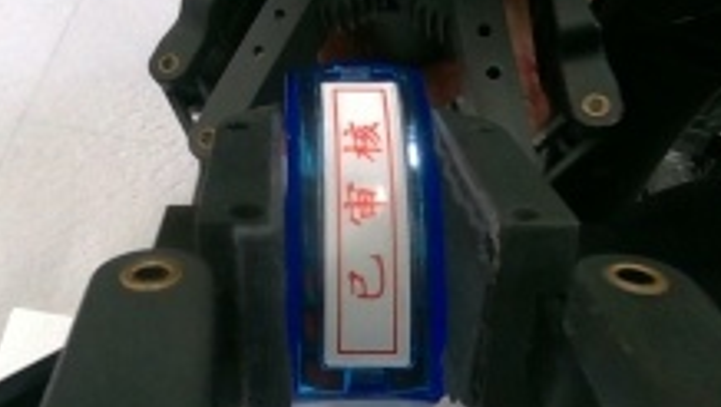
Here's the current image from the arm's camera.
1. the depth at the point at <719, 385>, in inches?
~2.6 inches
2. Depth order question: does the point at <71, 110> come after the stamp near <358, 253> going away from the camera? True or false?
true
3. Is the separation between the point at <246, 8> and the camera under 3.1 inches? True or false?
false
4. How far away from the viewer does the point at <692, 200> sit, in inches?
~15.5 inches
5. Give an estimate of the distance between the stamp near <358, 253> and the point at <296, 342>. (in inches)
~0.6 inches
6. How far does the point at <309, 147> lie from the point of view of this shot, in inches?
~4.5 inches
7. Does the point at <296, 342> lie beyond 3 inches of the camera? True or false?
true
